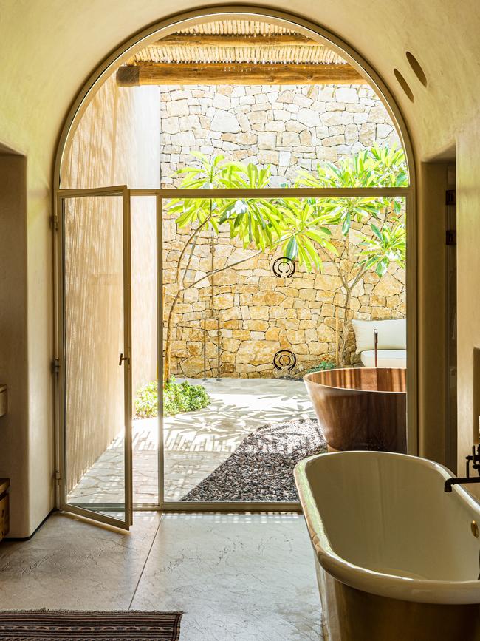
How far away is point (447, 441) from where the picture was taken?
387cm

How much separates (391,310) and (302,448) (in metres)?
1.05

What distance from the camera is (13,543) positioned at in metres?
3.45

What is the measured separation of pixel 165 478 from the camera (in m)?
4.12

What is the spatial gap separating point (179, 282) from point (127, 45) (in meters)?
1.54

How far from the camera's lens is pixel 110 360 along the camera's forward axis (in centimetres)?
412

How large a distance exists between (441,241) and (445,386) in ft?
2.92

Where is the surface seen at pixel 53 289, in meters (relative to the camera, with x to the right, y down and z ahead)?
(-1.17, -0.19, 3.94)

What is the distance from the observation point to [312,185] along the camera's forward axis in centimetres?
414

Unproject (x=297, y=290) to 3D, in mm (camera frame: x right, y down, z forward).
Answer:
(366, -194, 4027)

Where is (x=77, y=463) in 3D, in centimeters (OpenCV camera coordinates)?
(-103, 91, 402)

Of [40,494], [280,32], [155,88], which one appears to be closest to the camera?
[40,494]

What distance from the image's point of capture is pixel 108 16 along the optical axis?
3537mm

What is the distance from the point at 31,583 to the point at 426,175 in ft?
10.3

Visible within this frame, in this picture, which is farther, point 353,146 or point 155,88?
point 155,88

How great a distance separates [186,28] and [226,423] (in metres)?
2.58

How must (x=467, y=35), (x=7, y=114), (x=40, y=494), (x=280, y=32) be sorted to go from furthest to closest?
(x=280, y=32), (x=40, y=494), (x=7, y=114), (x=467, y=35)

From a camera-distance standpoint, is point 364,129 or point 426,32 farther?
point 364,129

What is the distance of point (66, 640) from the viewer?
2.45m

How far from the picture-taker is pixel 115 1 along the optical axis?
341cm

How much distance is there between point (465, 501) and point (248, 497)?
189cm

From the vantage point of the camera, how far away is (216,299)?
13.2ft
